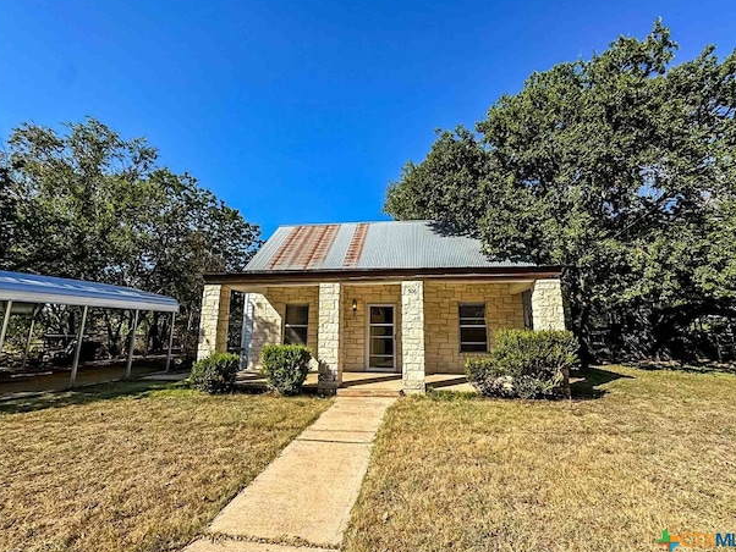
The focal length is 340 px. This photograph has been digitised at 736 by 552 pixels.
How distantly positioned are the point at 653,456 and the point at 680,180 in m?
9.69

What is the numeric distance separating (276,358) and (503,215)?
26.4ft

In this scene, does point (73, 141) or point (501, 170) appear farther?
point (73, 141)

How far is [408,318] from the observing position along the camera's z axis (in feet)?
27.3

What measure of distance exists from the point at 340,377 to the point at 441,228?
6.49 meters

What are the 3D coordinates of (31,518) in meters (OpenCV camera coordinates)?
(-2.87, 2.07, 2.96)

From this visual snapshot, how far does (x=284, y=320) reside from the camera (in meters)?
11.5

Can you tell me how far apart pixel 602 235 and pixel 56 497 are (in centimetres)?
1299

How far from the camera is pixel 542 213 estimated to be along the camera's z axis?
34.7 ft

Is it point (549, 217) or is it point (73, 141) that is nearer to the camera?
point (549, 217)

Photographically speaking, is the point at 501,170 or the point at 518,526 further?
the point at 501,170

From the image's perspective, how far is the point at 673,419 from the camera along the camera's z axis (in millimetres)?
5708

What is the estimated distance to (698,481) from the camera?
11.4 ft

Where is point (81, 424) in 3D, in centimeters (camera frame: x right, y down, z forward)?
(-473, 245, 571)

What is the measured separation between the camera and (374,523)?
2808 millimetres

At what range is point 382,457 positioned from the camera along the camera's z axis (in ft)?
14.0

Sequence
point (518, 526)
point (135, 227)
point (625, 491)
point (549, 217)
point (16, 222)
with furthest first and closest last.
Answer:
1. point (135, 227)
2. point (16, 222)
3. point (549, 217)
4. point (625, 491)
5. point (518, 526)

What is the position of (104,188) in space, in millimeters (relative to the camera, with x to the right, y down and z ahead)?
(-12233, -4071, 16010)

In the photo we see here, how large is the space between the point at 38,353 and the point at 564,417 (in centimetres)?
1828

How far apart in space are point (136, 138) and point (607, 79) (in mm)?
20345

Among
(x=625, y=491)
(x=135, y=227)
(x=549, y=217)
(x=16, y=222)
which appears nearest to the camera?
(x=625, y=491)

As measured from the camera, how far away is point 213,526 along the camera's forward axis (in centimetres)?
283

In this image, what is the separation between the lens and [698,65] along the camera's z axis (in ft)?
33.7
